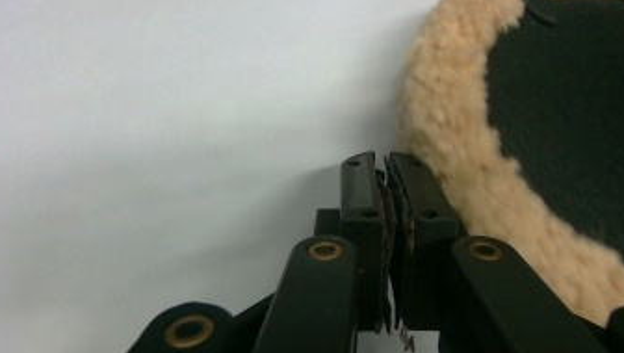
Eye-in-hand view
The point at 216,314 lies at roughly 6 cm from the camera.
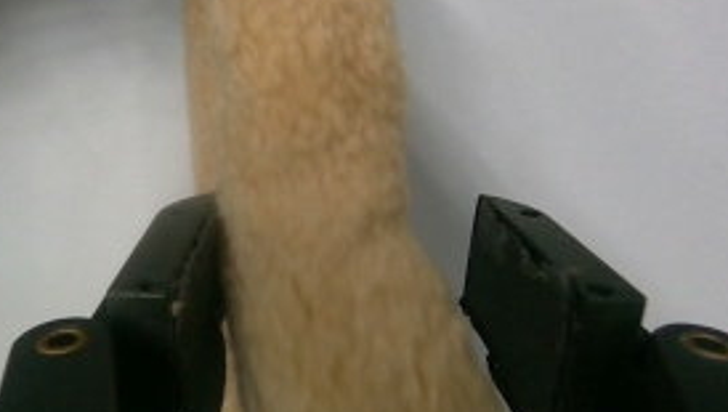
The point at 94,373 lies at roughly 6 cm from the camera.
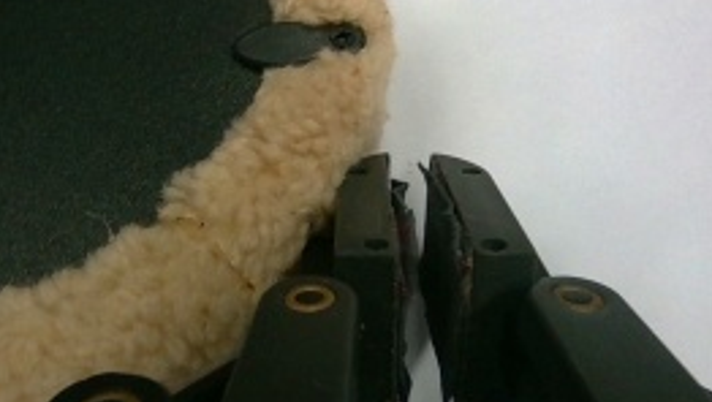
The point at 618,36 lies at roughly 13 cm from the camera.
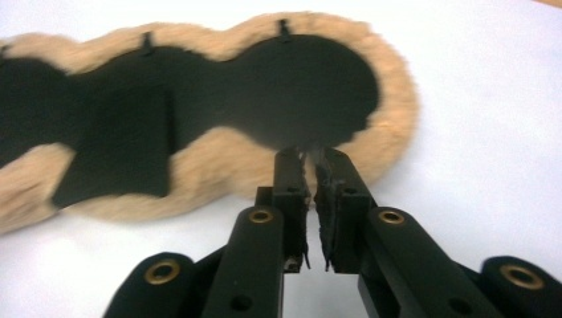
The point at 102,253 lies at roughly 14 cm from the camera.
